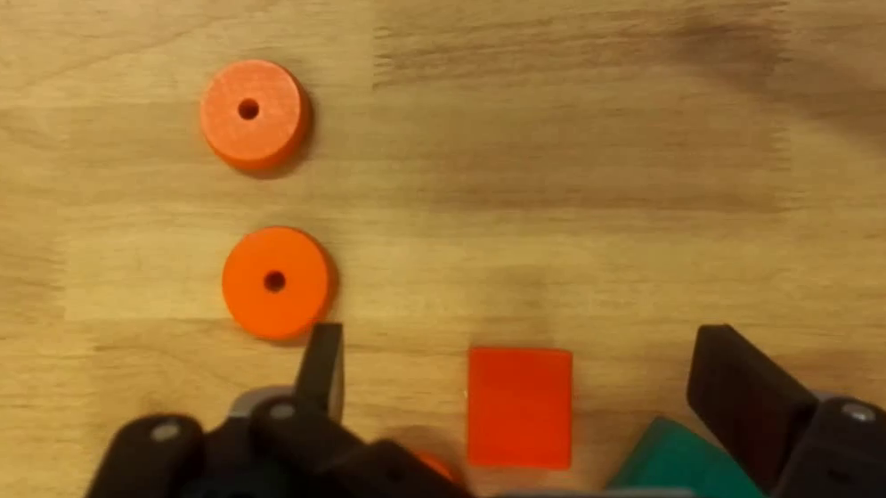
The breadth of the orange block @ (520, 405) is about 0.028 m.
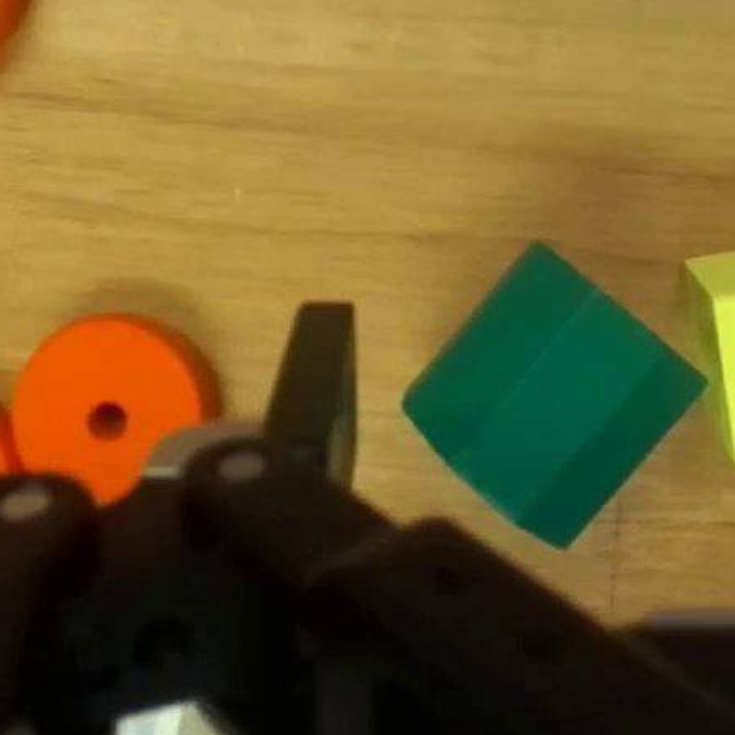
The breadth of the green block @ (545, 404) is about 0.036 m.
